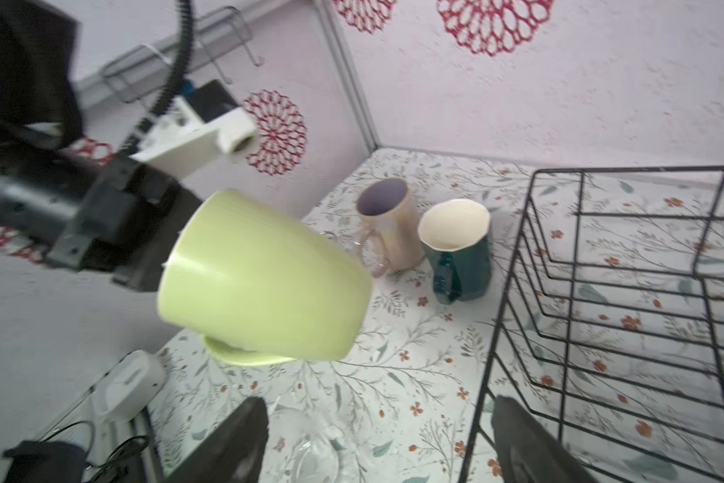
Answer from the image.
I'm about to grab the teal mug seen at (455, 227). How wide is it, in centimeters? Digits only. 7.3
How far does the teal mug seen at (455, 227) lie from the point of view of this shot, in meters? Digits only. 0.359
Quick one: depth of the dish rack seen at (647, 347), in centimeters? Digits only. 29.5
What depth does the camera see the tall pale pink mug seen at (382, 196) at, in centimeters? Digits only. 47.5
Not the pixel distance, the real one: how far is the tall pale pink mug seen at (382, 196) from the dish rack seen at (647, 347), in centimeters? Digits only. 36.5
